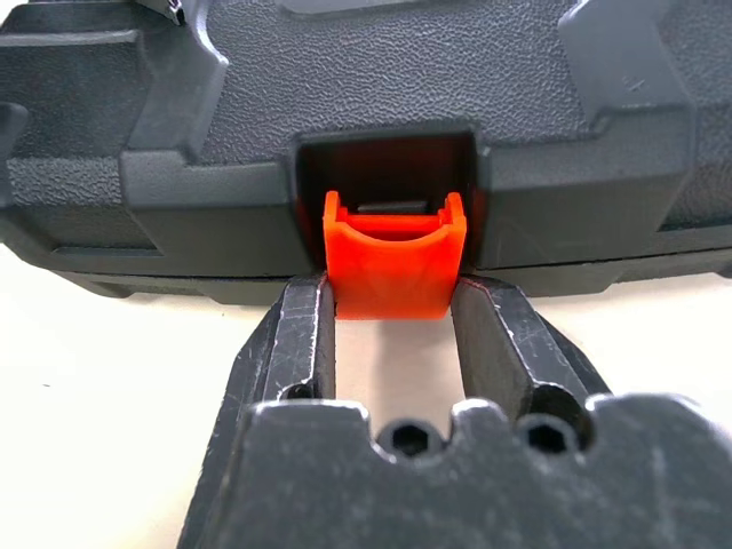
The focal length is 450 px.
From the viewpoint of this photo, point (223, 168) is 9.2cm away.
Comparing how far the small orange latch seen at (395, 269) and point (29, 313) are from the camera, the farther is point (29, 313).
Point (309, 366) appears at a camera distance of 6.5cm.
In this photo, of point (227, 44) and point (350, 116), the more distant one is point (227, 44).
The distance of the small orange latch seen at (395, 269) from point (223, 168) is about 4.2cm.
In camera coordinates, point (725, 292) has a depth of 12.1cm.
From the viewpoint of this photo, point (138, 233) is 10.8cm away.
